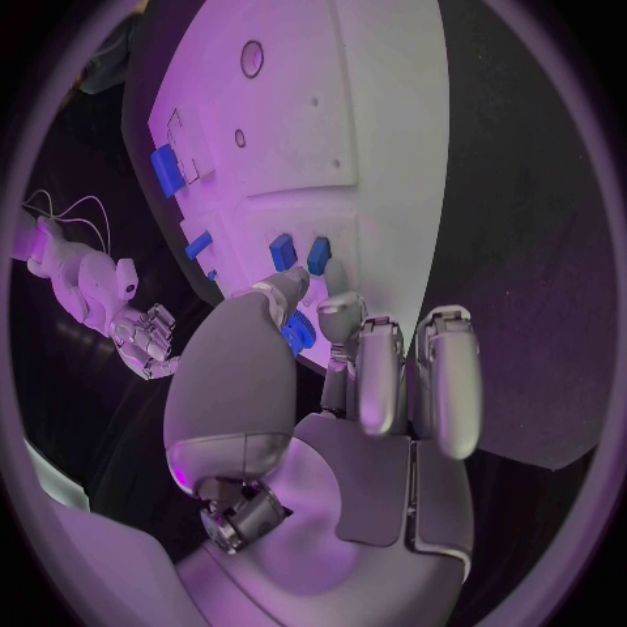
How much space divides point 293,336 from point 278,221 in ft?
0.417

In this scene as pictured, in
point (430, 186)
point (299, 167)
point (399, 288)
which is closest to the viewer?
point (430, 186)

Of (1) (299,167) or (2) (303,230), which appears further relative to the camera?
(2) (303,230)

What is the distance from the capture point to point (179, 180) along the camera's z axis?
17.7 centimetres

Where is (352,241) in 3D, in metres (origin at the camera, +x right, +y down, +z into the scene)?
(0.025, -0.040, 0.115)

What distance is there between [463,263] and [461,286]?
0.60 inches

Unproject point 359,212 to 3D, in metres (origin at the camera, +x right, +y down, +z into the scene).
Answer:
(0.028, -0.053, 0.105)

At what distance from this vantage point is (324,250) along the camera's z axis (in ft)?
0.399

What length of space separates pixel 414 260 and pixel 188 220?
328 millimetres

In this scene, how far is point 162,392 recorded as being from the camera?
654mm

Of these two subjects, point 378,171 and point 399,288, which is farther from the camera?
point 399,288

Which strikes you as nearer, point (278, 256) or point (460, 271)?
point (460, 271)

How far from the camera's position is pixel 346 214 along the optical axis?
0.107m

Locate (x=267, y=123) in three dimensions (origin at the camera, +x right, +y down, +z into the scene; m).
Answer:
(-0.033, -0.103, 0.090)

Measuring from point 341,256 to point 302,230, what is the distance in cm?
3.5

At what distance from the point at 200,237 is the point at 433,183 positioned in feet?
0.852

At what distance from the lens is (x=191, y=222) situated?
231 mm

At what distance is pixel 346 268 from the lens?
131 millimetres

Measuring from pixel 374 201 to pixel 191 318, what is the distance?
1.135 meters

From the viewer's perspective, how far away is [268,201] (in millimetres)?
139

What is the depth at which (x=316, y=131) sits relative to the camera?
0.081 meters

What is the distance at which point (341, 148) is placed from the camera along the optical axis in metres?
0.081

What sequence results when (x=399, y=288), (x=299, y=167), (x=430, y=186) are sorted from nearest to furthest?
(x=430, y=186)
(x=299, y=167)
(x=399, y=288)
